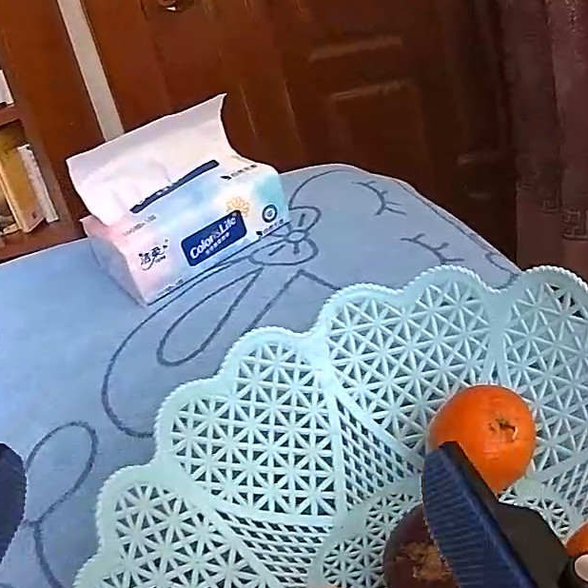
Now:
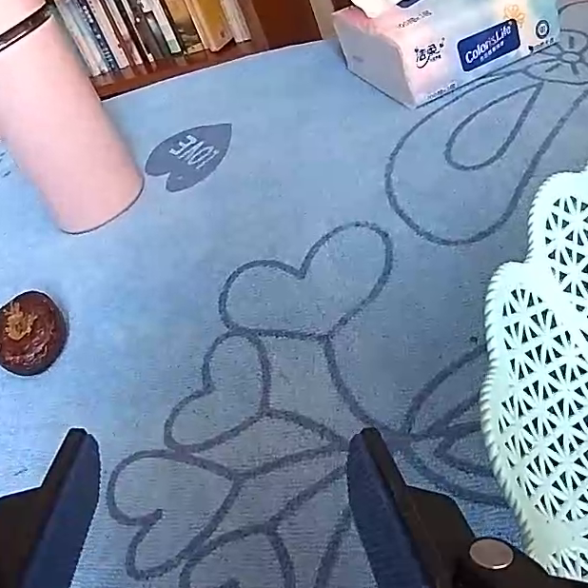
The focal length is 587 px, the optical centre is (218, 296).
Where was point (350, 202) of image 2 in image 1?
[71, 403]
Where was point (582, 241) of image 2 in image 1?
[218, 434]
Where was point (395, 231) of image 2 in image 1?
[101, 428]
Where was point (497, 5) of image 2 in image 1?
[220, 200]
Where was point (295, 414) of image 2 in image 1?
[9, 586]
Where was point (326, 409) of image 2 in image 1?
[31, 581]
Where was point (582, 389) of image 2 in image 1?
[217, 559]
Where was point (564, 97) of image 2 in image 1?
[278, 280]
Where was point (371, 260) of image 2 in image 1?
[79, 455]
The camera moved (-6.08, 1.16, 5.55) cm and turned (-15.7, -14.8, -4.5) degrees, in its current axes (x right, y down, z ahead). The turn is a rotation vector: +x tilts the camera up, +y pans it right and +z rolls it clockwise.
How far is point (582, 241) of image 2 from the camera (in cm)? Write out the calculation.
In image 1: (218, 434)
Lens distortion: too large to triangulate
Depth by eye ≈ 15.9 cm
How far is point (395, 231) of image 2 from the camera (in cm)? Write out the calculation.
In image 1: (101, 428)
Lens distortion: too large to triangulate
Depth by eye ≈ 24.8 cm
